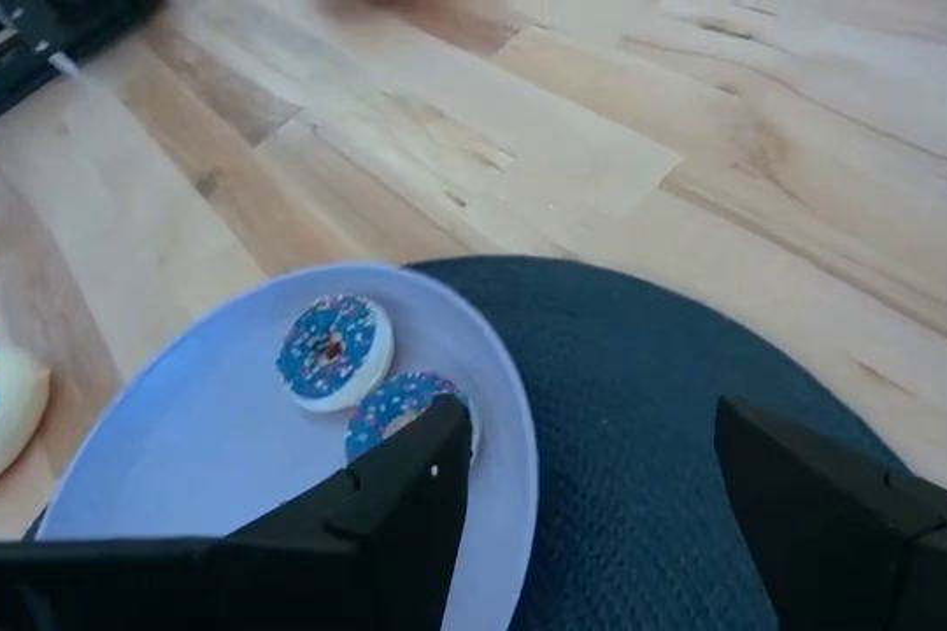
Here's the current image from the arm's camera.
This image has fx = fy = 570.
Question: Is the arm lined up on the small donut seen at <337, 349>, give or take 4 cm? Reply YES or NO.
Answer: NO.

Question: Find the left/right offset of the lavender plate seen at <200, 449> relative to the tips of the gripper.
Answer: Estimate: 15.3 cm left.

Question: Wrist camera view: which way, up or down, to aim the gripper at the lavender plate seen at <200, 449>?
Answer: Head down to aim at the lavender plate seen at <200, 449>.

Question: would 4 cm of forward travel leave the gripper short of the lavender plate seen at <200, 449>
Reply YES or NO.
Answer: YES.

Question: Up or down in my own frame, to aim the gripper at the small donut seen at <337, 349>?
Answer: For pointing at the small donut seen at <337, 349>, the required vertical shift in the gripper's frame is down.

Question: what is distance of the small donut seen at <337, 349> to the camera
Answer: It's about 22.4 cm away.

